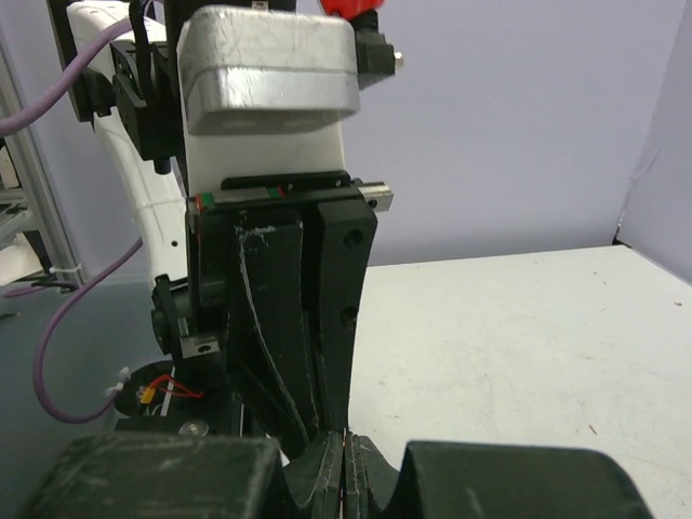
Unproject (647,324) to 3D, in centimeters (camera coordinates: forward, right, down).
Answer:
(59.7, 43.0, 9.5)

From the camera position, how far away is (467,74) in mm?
683

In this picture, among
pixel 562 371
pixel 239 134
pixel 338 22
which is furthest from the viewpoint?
pixel 562 371

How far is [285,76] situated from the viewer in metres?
0.105

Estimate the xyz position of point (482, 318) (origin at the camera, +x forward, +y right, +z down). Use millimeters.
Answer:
(620, 203, 88)

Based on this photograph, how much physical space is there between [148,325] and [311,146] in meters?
0.562

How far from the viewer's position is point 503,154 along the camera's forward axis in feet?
2.479

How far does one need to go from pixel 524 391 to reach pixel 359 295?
41.0cm

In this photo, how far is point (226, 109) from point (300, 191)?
0.143ft

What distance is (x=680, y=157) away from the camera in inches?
28.55

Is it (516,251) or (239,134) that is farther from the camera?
(516,251)

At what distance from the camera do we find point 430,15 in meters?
0.634

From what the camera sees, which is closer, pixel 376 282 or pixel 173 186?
pixel 173 186

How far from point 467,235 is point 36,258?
2.707 feet

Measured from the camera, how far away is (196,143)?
0.129 meters

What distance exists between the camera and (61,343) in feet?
1.918

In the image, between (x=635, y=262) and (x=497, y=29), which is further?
(x=635, y=262)

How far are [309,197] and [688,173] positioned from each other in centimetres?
83.7

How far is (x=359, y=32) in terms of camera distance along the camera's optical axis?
11.4cm

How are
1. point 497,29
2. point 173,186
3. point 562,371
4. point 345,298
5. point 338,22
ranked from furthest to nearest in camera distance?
1. point 497,29
2. point 562,371
3. point 173,186
4. point 345,298
5. point 338,22

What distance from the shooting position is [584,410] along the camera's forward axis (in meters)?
0.460

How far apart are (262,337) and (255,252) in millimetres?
31

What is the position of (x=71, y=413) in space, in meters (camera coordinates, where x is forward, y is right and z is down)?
(0.469, -0.303, 0.173)
